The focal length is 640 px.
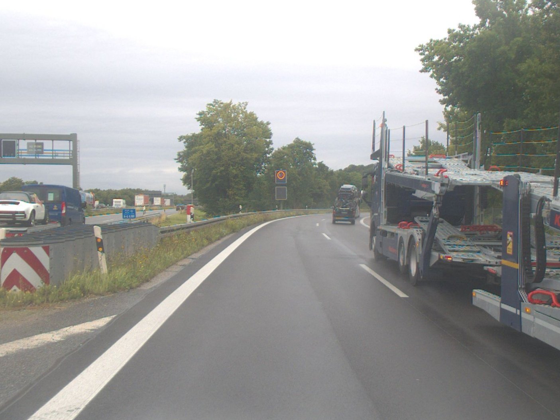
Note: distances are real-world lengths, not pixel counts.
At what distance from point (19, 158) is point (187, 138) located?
27.8 metres

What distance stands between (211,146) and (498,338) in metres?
42.1

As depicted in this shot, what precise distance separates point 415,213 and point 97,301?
918 cm

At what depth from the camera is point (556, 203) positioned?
6256mm

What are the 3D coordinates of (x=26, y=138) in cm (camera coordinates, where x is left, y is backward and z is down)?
(2777, -7026, -744)

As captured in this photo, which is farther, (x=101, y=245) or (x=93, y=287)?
(x=101, y=245)

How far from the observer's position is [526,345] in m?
7.39

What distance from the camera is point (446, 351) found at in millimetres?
7059

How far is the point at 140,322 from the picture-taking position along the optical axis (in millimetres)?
8025

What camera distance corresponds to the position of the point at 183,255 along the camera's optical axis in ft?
55.4

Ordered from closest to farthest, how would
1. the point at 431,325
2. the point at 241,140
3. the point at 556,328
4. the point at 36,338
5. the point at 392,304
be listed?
the point at 556,328 → the point at 36,338 → the point at 431,325 → the point at 392,304 → the point at 241,140

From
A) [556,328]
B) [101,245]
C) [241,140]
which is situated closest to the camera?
[556,328]

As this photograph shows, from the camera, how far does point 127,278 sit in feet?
36.3

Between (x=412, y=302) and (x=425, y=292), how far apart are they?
1193mm

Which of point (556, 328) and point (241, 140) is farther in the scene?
point (241, 140)

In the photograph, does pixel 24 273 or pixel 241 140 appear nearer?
pixel 24 273

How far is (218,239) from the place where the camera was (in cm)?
2499

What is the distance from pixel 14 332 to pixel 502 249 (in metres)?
7.57

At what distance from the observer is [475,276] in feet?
34.8

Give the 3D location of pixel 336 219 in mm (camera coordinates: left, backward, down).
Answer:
(-4583, -52244, 747)

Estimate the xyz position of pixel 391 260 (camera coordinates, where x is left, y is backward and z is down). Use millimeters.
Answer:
(-2901, -16777, 1246)

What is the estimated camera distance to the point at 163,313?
8.82 m

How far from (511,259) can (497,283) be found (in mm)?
1171
